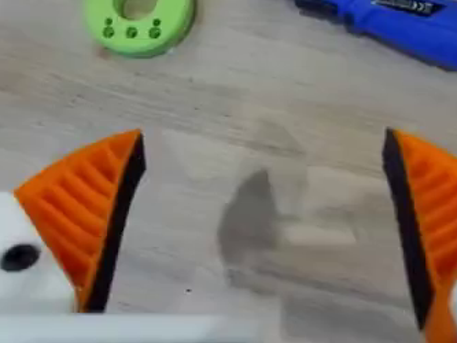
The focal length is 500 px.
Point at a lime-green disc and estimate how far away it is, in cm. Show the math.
Pixel: (144, 36)
Edge pixels: (84, 3), (194, 3)
Span in pixels = 194 - 84 = 110 px
Real span ~ 9.0 cm
Depth = focal length * real span / span in pixels = 500 * 9.0 / 110 = 40.9 cm
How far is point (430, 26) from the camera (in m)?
0.36
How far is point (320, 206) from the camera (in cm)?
38.2
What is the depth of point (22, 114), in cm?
41.9
